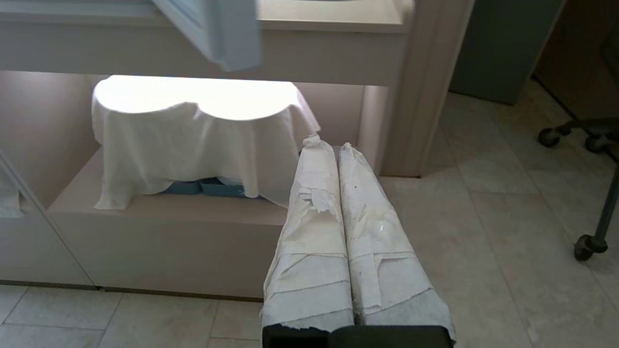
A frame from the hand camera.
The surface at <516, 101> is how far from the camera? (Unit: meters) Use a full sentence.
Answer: The surface at <516, 101> lies at roughly 2.117 m from the camera.
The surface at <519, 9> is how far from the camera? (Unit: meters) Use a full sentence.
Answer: The surface at <519, 9> lies at roughly 1.807 m from the camera.
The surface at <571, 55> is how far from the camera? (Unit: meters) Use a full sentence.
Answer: The surface at <571, 55> lies at roughly 2.026 m from the camera.
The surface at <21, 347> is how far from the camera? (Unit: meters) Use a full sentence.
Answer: The surface at <21, 347> lies at roughly 1.022 m from the camera.
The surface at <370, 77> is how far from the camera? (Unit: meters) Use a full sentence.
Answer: The surface at <370, 77> lies at roughly 0.603 m from the camera.
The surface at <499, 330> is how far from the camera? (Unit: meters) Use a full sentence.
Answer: The surface at <499, 330> lies at roughly 1.109 m from the camera.
